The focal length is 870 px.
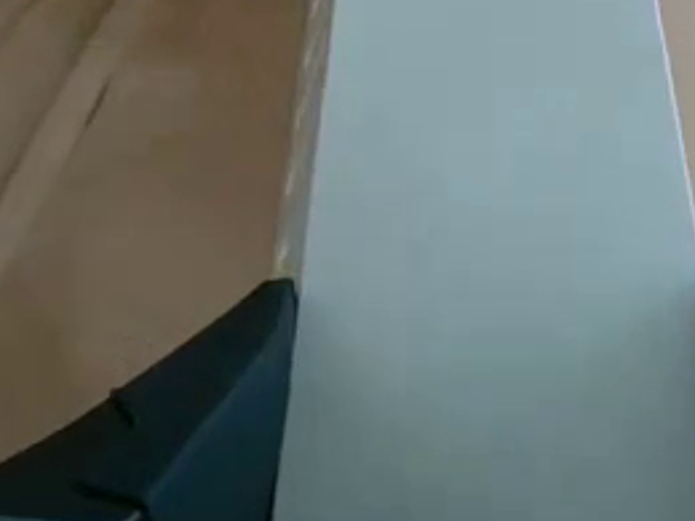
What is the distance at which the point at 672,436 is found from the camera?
0.288 ft

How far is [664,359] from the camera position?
0.091m

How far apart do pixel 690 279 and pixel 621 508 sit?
27mm

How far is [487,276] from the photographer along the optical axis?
0.098 metres

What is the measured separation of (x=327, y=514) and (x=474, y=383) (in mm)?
20

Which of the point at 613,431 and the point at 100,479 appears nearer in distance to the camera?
the point at 100,479

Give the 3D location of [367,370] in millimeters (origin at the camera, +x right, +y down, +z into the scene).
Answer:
(2, 11, 93)

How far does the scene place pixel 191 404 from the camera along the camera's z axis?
0.074 m

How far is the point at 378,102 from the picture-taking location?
4.34 inches

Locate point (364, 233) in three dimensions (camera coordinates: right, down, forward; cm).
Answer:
(0.2, -0.3, 10.0)

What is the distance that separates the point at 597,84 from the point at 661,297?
32mm

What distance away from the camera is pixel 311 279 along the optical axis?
0.097 meters

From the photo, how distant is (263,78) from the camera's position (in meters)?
0.193

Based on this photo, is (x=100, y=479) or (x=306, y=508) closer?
(x=100, y=479)

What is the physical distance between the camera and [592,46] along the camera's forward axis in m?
0.114

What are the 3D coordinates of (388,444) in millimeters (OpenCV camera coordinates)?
(4, 18, 89)

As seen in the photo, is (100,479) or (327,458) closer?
(100,479)

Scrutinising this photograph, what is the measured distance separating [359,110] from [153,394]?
0.048 metres

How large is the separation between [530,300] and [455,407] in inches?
0.59

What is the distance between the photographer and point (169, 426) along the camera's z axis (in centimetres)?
7.1

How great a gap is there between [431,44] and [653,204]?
0.122ft
